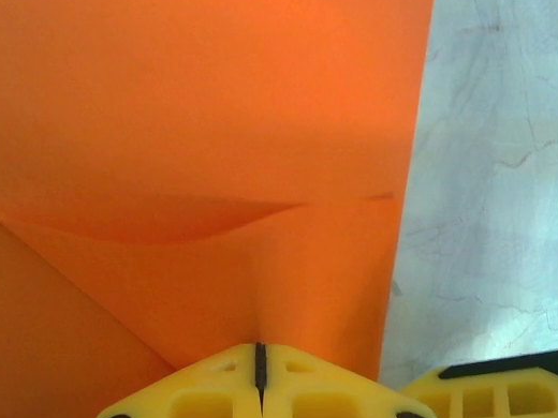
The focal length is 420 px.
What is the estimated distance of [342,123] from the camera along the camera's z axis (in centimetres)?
10.1

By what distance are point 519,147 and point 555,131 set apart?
0.03 metres

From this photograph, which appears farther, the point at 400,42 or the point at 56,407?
the point at 400,42

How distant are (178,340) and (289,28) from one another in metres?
0.07

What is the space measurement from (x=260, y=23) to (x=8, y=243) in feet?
0.20

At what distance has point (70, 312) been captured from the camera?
0.223ft

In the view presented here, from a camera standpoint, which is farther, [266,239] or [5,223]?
[266,239]

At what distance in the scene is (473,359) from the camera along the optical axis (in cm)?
16.8

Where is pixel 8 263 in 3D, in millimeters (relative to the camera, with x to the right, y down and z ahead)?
(-41, 8, 61)

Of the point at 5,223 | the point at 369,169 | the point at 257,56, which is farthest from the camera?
the point at 369,169

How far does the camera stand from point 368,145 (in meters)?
0.11

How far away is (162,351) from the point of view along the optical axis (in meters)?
0.08

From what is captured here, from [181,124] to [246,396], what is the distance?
1.88 inches

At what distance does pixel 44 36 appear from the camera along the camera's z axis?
0.06m

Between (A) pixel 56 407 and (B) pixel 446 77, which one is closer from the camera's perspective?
(A) pixel 56 407

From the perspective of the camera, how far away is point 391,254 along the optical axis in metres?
0.12

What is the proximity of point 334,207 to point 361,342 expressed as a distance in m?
0.04

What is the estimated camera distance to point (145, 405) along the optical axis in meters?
0.06

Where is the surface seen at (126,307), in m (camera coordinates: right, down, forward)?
(-0.027, 0.018, 0.074)

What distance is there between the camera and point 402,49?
111 mm

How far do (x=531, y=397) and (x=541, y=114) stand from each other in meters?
0.11

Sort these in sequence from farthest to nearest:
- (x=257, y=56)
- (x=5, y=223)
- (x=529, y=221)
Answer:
(x=529, y=221), (x=257, y=56), (x=5, y=223)

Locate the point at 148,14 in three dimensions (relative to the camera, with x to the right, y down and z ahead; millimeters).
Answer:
(-22, -32, 68)
